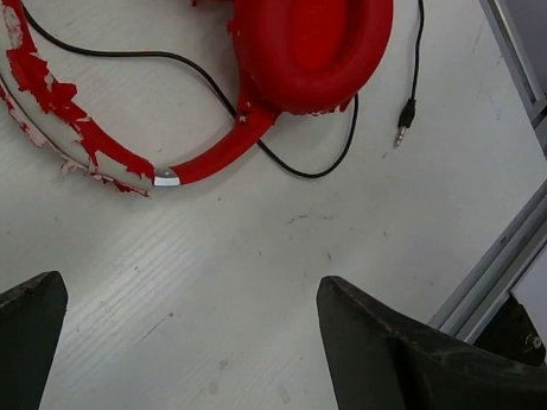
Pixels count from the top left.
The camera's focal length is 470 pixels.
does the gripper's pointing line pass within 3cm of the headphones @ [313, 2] no
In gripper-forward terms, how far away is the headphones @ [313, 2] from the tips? around 0.155m
